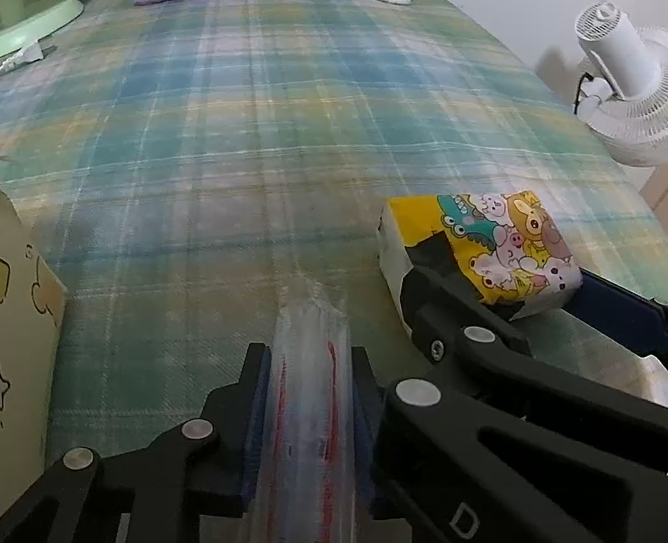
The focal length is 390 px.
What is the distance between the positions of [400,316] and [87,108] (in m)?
0.234

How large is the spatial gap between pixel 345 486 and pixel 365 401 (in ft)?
0.073

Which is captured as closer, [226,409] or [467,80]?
[226,409]

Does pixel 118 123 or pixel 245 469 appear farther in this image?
pixel 118 123

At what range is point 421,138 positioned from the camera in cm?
21.6

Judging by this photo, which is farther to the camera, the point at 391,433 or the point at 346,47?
the point at 346,47

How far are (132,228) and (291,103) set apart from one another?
125 mm

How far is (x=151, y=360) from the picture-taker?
124 millimetres

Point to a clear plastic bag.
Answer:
[308,453]

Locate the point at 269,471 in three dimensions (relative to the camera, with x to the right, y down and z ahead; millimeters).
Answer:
(-15, 49, 86)

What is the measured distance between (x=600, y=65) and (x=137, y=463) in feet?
2.296

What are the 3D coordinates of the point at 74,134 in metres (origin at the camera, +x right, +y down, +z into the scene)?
(-0.157, -0.083, 0.190)

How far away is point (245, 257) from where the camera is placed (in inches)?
6.08

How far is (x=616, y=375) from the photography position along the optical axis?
0.141 metres

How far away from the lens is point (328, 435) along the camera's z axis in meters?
0.092

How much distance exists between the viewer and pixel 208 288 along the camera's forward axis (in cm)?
14.4

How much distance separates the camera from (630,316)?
112 mm

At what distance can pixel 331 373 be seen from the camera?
0.338 ft
